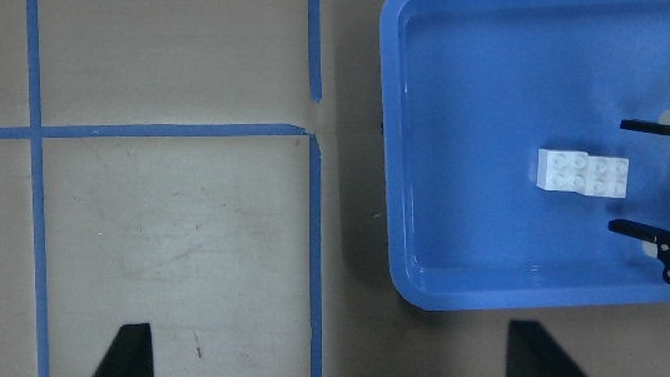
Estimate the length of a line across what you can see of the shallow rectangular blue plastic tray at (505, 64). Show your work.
True size ≈ 21.6 cm
Opposite edges: (386, 143), (640, 133)
Size in pixels = √((640 - 386)² + (143 - 133)²) = 254 px
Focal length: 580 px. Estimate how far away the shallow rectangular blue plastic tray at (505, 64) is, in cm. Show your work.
Distance from the camera = focal length · true size / size in pixels = 580 · 21.6 / 254 = 49.3 cm
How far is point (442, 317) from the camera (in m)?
0.498
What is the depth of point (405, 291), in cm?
46.6
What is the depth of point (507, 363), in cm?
14.5
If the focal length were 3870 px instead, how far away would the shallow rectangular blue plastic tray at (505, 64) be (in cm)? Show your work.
Distance from the camera = focal length · true size / size in pixels = 3870 · 21.6 / 254 = 329.1 cm
